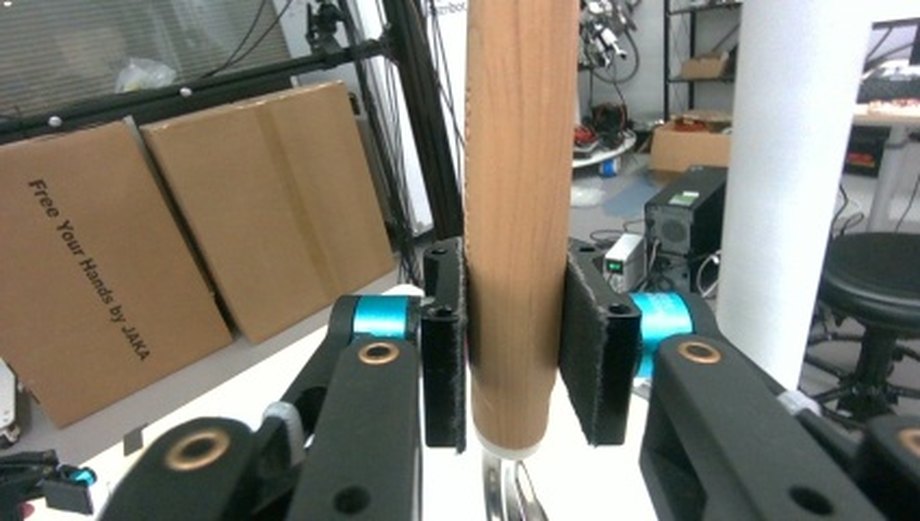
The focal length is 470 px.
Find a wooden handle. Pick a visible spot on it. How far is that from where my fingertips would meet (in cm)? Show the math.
Where the fingertips would meet: pixel (496, 287), depth ≈ 11.2 cm
Wooden handle: pixel (521, 33), depth ≈ 7.7 cm
Ahead = object depth − fingertip depth = 7.7 − 11.2 = -3.5 cm
Right of the fingertips ≈ 0.1 cm
Down from the fingertips ≈ -4.4 cm
Straight-line distance = √(ahead² + right² + down²) = √((-3.5)² + 0.1² + (-4.4)²) = 5.6 cm
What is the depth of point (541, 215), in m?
0.087
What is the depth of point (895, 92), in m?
1.163
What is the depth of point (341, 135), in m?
2.062
